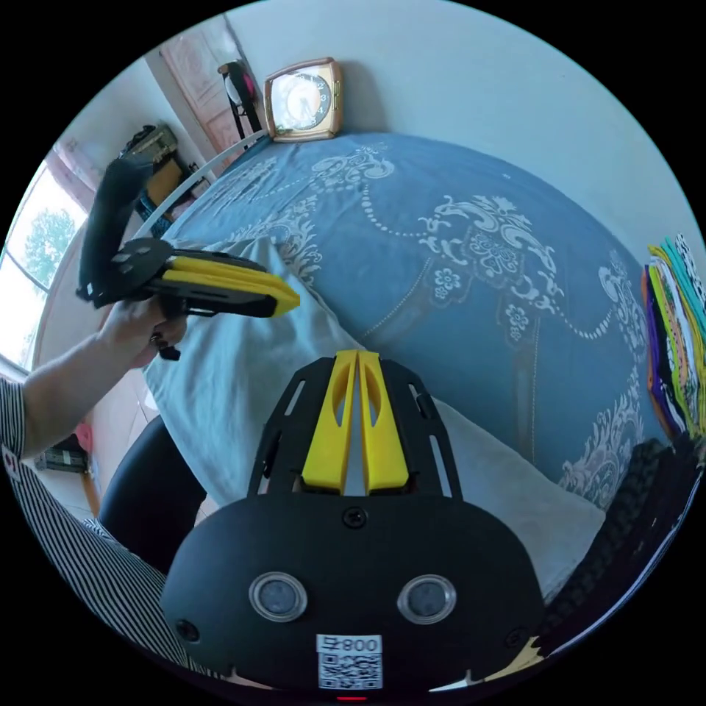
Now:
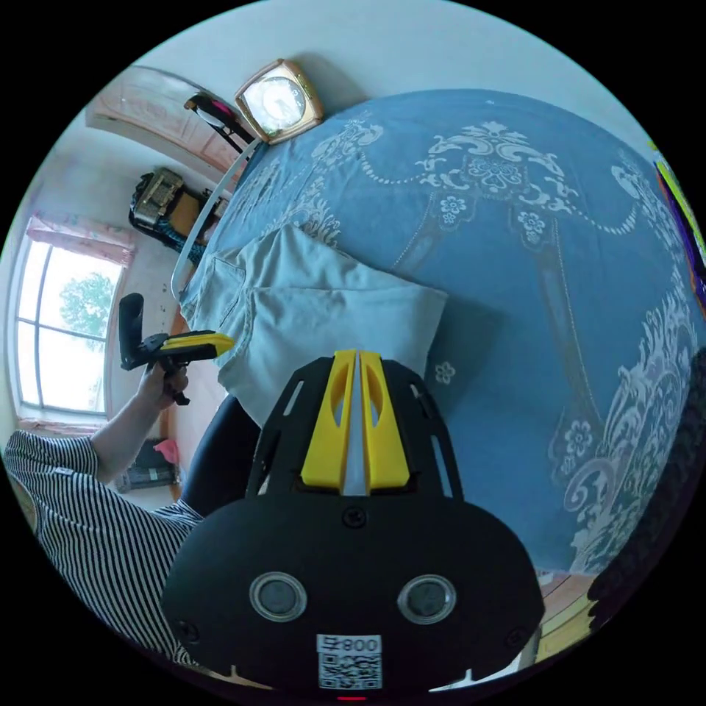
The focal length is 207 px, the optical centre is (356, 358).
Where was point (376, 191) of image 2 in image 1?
[371, 235]
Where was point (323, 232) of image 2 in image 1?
[300, 262]
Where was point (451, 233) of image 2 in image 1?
[440, 311]
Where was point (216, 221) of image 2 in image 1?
[190, 201]
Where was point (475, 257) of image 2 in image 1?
[458, 344]
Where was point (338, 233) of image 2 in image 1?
[317, 269]
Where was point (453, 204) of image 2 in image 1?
[448, 277]
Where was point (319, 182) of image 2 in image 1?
[311, 201]
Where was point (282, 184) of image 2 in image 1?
[270, 188]
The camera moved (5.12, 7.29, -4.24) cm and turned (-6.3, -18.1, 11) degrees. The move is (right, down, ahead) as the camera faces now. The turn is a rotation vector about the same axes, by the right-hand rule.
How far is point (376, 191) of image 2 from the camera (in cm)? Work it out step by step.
Same point in image 1: (371, 235)
Lens distortion: too large to triangulate
Estimated depth: about 41.3 cm
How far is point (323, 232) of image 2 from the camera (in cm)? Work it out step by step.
Same point in image 1: (300, 262)
Lens distortion: too large to triangulate
Estimated depth: about 47.6 cm
